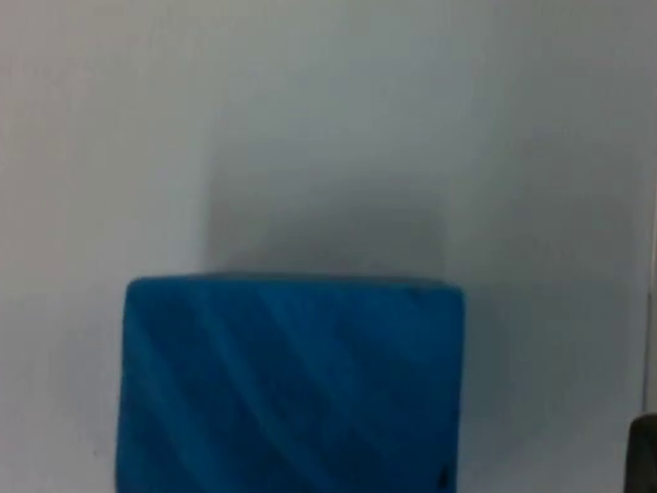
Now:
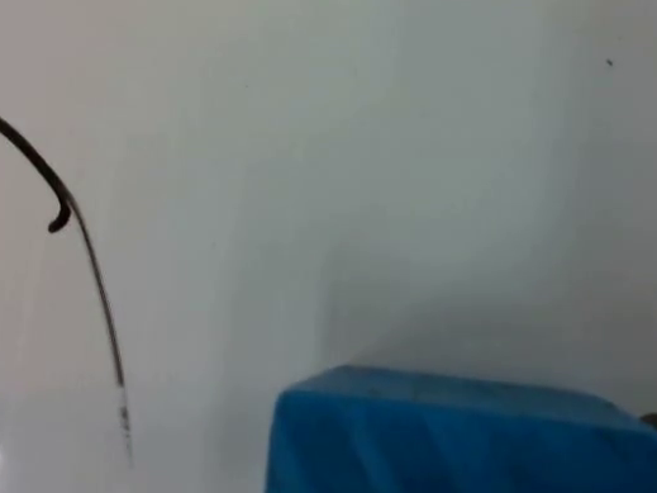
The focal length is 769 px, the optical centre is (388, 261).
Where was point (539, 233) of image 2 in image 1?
[282, 129]
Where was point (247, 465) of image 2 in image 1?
[9, 347]
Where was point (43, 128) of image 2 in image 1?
out of view
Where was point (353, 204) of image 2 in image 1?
[108, 100]
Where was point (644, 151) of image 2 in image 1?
[376, 53]
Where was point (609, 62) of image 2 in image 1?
out of view
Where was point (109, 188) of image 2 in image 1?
out of view
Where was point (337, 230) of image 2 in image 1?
[92, 124]
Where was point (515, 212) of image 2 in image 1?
[260, 109]
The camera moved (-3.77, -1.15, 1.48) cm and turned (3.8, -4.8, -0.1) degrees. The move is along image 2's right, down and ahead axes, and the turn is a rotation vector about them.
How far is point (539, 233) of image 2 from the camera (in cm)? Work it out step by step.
Same point in image 1: (282, 129)
Lens distortion: small
With the camera's turn undone = (282, 129) rotated by (-3.8, 4.8, 0.1) degrees = (348, 182)
Parallax in x = 348 − 539 = -191 px
Pixels from centre = 348 − 388 = -40 px
Depth = (focal length × move right − pixels from centre × move ahead) ÷ parallax = (769 × (-3.77) − (-40) × 1.48) ÷ (-191) = (-2899.13 − (-59.2)) ÷ (-191) = -2839.93 ÷ (-191) = 14.9 cm
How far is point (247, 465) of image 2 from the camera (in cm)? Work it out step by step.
Same point in image 1: (9, 347)
Lens distortion: small
With the camera's turn undone = (9, 347) rotated by (-3.8, 4.8, 0.1) degrees = (83, 394)
Parallax in x = 83 − 247 = -164 px
Pixels from centre = 83 − 388 = -305 px
Depth = (focal length × move right − pixels from centre × move ahead) ÷ parallax = (769 × (-3.77) − (-305) × 1.48) ÷ (-164) = (-2899.13 − (-451.4)) ÷ (-164) = -2447.73 ÷ (-164) = 14.9 cm
